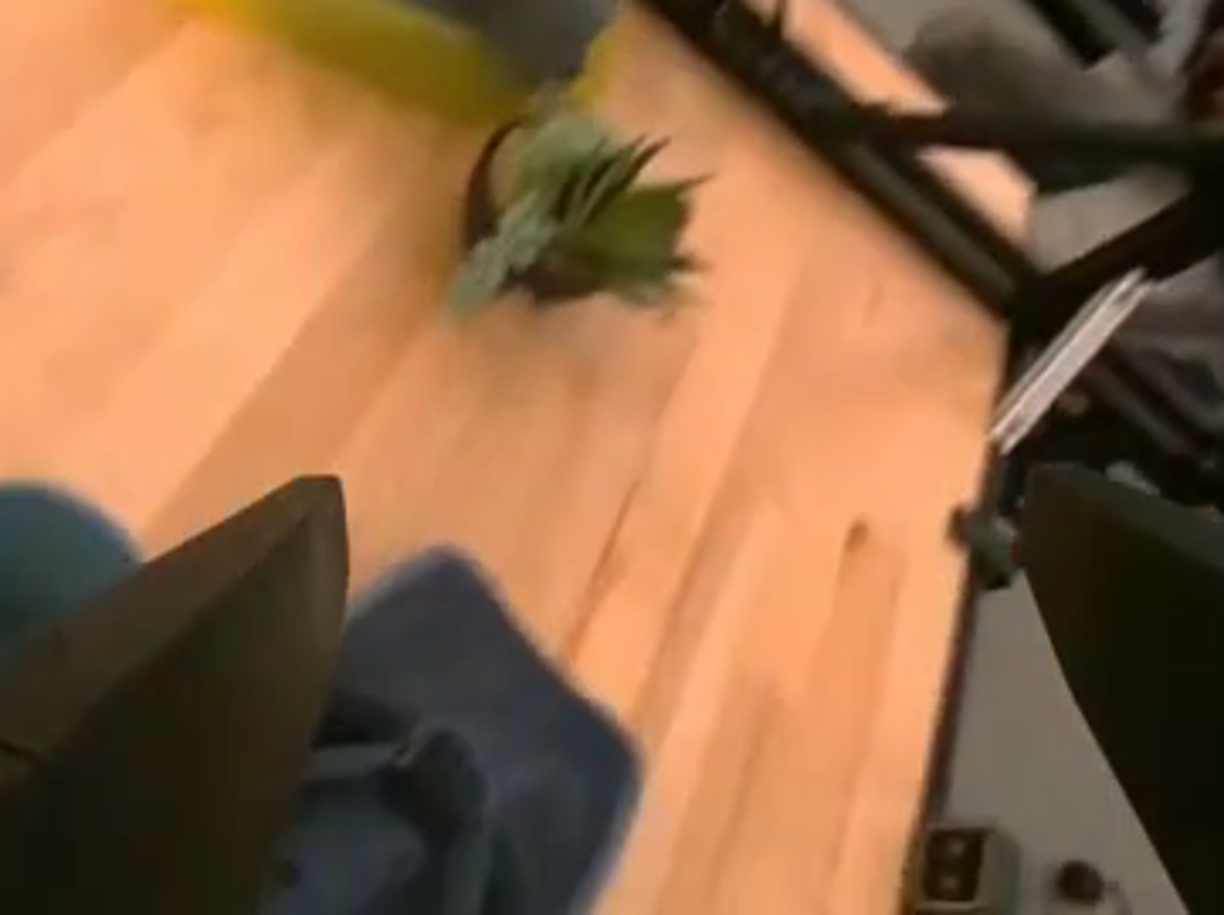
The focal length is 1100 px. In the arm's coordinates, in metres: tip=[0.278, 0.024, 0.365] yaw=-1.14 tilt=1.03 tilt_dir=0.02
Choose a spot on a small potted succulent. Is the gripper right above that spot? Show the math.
Small potted succulent: pixel (574, 232)
Where the gripper would land: (14, 850)
Offset right in the picture ≈ 0.170 m
Offset up in the picture ≈ 0.272 m
Picture right, in the arm's axes = (cos(yaw), sin(yaw)) = (cos(-1.14), sin(-1.14)) = (0.418, -0.909)
Picture up, in the arm's axes = (-sin(yaw), cos(yaw)) = (0.909, 0.418)
Move = offset right * picture right + offset up * picture up = 0.170 * (0.418, -0.909) + 0.272 * (0.909, 0.418) = (0.318, -0.041) m
Target = tip + move = (0.278, 0.024) + (0.318, -0.041) = (0.596, -0.017) m
Length of the move = sqrt(0.318^2 + (-0.041)^2) = 0.321 m
Lined up (within 0.02 m)? 0.321 >= 0.02, so no
